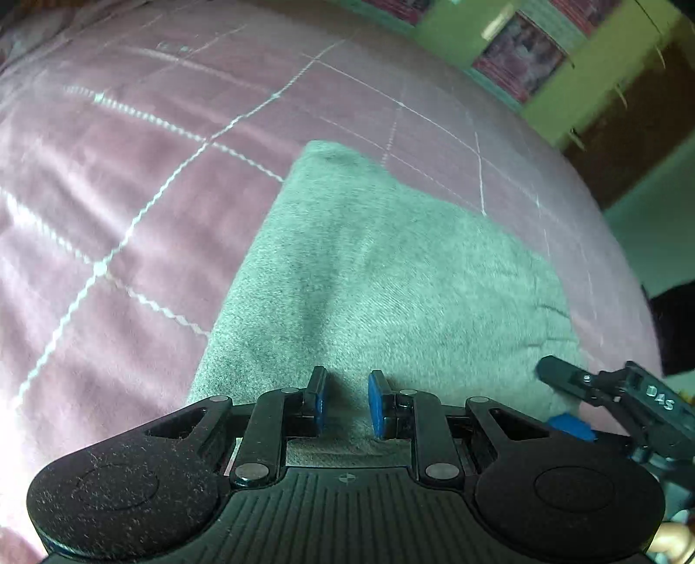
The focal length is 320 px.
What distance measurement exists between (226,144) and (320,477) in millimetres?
271

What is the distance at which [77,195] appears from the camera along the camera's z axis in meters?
0.159

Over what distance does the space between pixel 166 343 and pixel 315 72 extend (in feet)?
1.438

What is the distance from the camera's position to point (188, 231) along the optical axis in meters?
0.190

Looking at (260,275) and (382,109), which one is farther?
(382,109)

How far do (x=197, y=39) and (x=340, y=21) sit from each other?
2.094 ft

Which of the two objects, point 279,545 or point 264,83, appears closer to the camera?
point 279,545

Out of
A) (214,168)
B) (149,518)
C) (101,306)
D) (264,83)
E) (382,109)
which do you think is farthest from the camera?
(382,109)

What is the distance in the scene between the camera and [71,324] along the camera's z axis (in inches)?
4.96

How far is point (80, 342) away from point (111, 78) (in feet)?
1.048

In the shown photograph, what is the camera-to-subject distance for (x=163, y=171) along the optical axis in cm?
20.4

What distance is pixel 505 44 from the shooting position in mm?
1191

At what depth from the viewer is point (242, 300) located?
0.516 ft

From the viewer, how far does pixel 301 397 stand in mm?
104

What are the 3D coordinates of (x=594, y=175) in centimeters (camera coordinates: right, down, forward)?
(213.8, -103.2, 203.2)

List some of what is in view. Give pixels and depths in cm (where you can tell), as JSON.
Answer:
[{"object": "brown door", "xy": [629, 100]}, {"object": "pink bedspread", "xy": [108, 182], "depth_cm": 17.6}, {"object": "grey pants", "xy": [382, 277]}]

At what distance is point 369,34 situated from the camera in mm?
767

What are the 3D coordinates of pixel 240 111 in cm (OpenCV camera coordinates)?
(-10.8, -18.8, 28.2)
